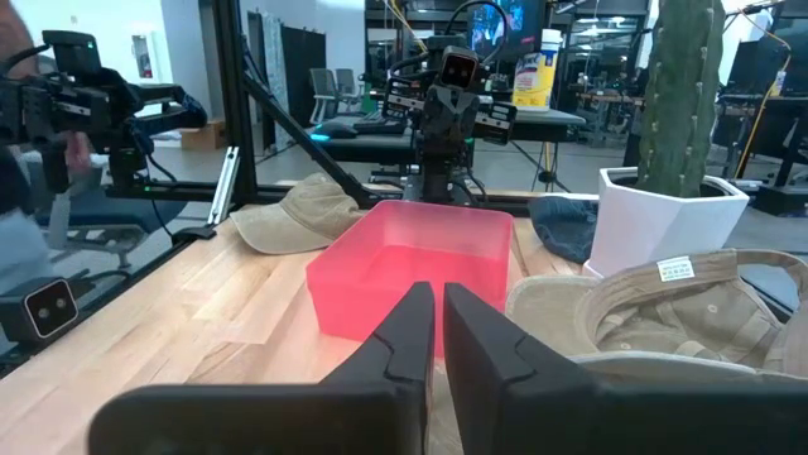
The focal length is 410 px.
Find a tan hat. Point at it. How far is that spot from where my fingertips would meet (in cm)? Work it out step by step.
Where the fingertips would meet: at (440, 300), depth ≈ 10.9 cm
Tan hat: at (298, 225), depth ≈ 59.9 cm
Ahead = object depth − fingertip depth = 59.9 − 10.9 = 49.0 cm
Right of the fingertips ≈ -16.0 cm
Down from the fingertips ≈ -2.6 cm
Total distance = √(ahead² + right² + down²) = √(49.0² + (-16.0)² + (-2.6)²) = 51.6 cm
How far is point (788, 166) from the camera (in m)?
4.023
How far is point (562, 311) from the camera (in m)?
0.387
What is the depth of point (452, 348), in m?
0.090
